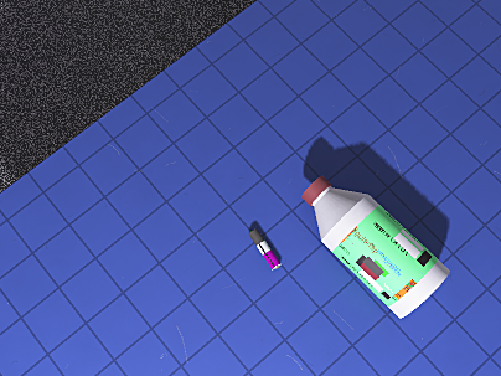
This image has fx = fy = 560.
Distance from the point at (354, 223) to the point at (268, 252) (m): 0.09
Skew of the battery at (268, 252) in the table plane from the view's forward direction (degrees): 36
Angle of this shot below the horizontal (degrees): 72
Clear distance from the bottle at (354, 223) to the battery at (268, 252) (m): 0.05
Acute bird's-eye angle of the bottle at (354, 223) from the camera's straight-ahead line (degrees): 47
